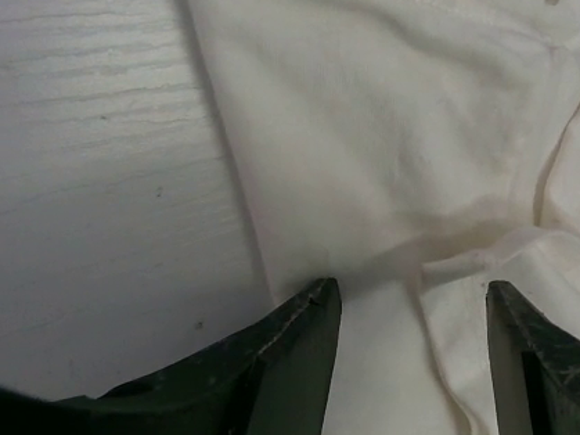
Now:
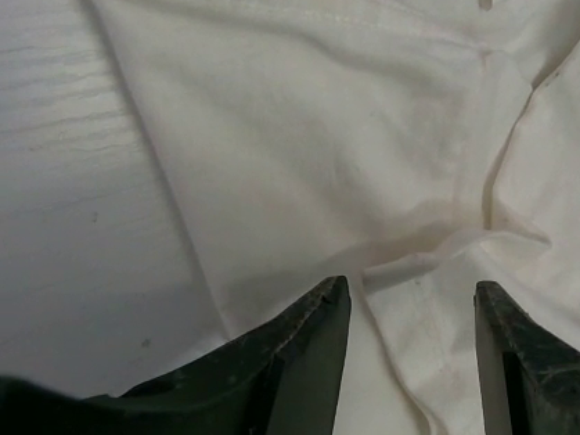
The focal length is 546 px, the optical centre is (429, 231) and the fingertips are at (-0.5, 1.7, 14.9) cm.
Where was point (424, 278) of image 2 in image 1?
[478, 276]
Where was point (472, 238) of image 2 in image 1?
[531, 237]
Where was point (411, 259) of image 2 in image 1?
[471, 256]
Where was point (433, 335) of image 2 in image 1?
[480, 335]
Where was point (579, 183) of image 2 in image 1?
out of view
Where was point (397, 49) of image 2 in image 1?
[472, 35]
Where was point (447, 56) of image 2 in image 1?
[518, 46]
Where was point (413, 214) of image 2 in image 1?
[470, 209]
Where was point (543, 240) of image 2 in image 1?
out of view
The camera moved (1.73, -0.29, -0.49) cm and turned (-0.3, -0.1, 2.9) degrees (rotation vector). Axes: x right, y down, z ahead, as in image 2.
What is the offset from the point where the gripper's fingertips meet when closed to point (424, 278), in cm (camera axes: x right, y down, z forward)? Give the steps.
Same point in image 1: (478, 276)
Lens distortion: small
Corrected for the turn = (478, 276) rotated by (0.3, 0.1, -2.9) degrees = (481, 271)
Shift in x = 481 - 424 = 57 px
Pixels from centre = 481 - 429 = 52 px
Depth = (focal length · move right - pixels from centre · move ahead) / shift = (546 · 1.73 - 52 · (-0.49)) / 57 = (944.58 - (-25.48)) / 57 = 970.06 / 57 = 17.0 cm
Right of the camera = (x - centre x) · depth / focal length = (424 - 429) · 17.0 / 546 = -0.2 cm
Down from the camera = (y - centre y) · depth / focal length = (278 - 231) · 17.0 / 546 = 1.5 cm
Offset = (right, down, depth) - fingertips = (-0.2, 1.5, 17.0) - (-0.5, 1.7, 14.9) = (0.3, -0.2, 2.1) cm
Would closing now pinch that exact spot? maybe
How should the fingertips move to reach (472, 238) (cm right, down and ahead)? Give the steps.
Same point in image 1: (531, 237)
Lens distortion: small
Corrected for the turn = (531, 237) rotated by (0.3, 0.1, -2.9) degrees = (532, 229)
Shift in x = 532 - 472 = 60 px
Pixels from centre = 532 - 429 = 103 px
Depth = (focal length · move right - pixels from centre · move ahead) / shift = (546 · 1.73 - 103 · (-0.49)) / 60 = (944.58 - (-50.47)) / 60 = 995.05 / 60 = 16.6 cm
Right of the camera = (x - centre x) · depth / focal length = (472 - 429) · 16.6 / 546 = 1.3 cm
Down from the camera = (y - centre y) · depth / focal length = (238 - 231) · 16.6 / 546 = 0.2 cm
Offset = (right, down, depth) - fingertips = (1.3, 0.2, 16.6) - (-0.5, 1.7, 14.9) = (1.8, -1.5, 1.7) cm
Would closing now pinch that exact spot? no
